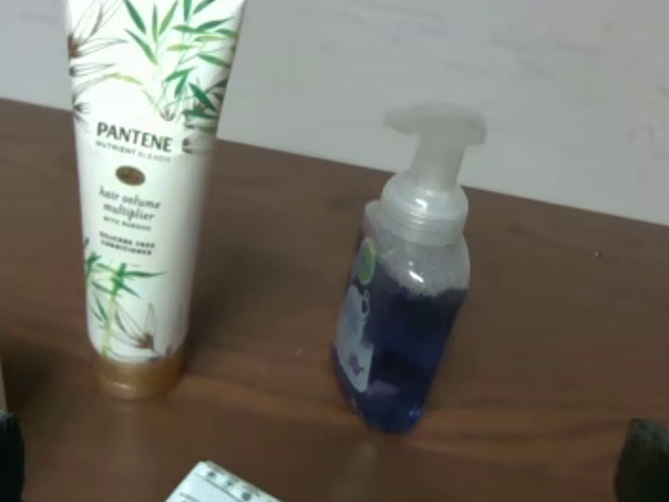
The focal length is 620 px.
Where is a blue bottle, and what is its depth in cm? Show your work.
Position in the image: (408, 281)
Endpoints: (356, 254), (466, 280)
Apparent size = sqrt((466 - 356)^2 + (280 - 254)^2) = 113 px
Real size: about 5.7 cm
Distance = focal length * real size / apparent size = 620 * 5.7 / 113 = 31.3 cm
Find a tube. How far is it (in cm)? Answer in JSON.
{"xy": [152, 6], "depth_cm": 23.7}
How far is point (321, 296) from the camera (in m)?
0.42
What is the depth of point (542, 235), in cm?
55.7
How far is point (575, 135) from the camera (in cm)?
58.5
